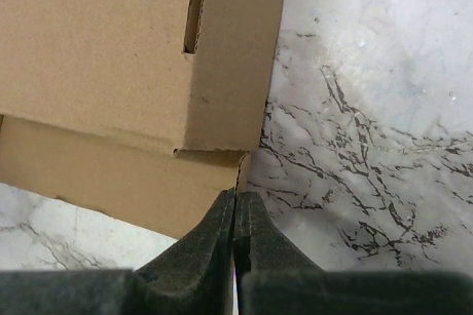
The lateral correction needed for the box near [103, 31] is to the left.
